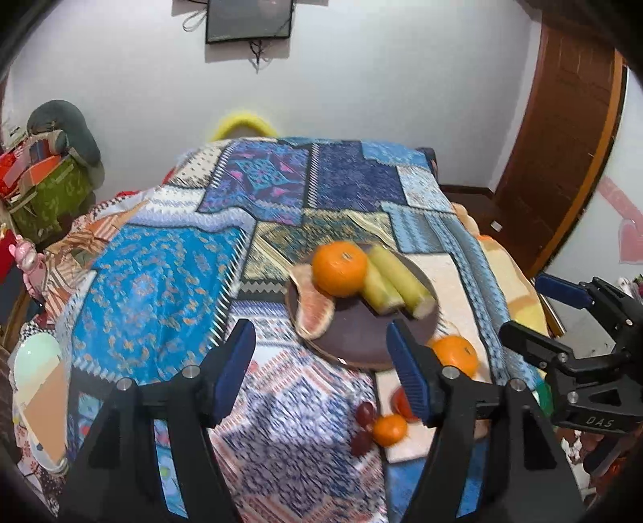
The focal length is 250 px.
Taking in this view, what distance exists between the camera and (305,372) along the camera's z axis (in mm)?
235

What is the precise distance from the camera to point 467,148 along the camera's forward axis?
4.973 feet

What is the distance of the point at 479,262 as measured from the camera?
380mm

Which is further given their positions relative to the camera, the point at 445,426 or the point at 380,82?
the point at 380,82

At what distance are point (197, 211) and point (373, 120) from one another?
124.0cm

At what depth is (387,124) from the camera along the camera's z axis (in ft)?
4.22

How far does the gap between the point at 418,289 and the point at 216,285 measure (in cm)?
24.5

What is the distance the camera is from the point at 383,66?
3.300 feet

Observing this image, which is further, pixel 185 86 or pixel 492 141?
pixel 492 141

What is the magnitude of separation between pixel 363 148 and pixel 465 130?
4.536ft

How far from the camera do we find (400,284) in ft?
0.95

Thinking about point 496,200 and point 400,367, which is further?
point 496,200

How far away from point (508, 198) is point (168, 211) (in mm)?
2290

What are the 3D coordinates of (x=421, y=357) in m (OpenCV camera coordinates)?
(0.038, 0.038, 0.084)

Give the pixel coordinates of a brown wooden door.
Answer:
(563, 141)

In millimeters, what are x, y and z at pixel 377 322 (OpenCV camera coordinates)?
(67, 76, 285)

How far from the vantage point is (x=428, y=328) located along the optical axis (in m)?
0.27

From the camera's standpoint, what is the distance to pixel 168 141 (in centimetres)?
101.6
